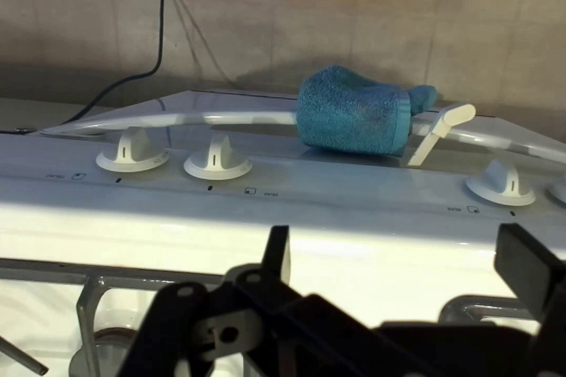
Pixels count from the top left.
The teal-blue towel is roughly 4.6 in across.
The image puts the teal-blue towel at a depth of 15.3 in.
